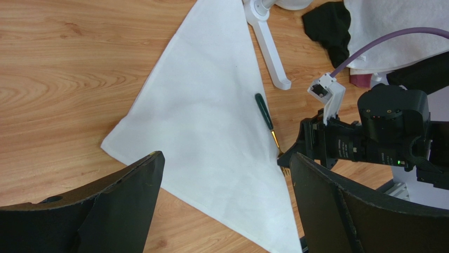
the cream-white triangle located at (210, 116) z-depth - 17 inches
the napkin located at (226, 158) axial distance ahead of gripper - 6 inches
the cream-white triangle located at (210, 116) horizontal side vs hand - left
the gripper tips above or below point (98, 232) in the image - above
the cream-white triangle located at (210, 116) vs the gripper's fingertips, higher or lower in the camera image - higher
